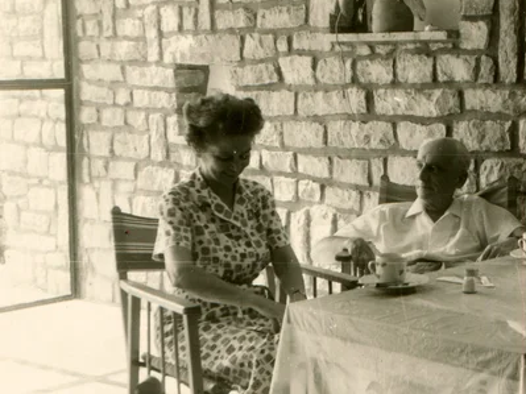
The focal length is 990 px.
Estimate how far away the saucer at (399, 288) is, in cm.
276.6
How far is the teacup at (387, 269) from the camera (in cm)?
273.8
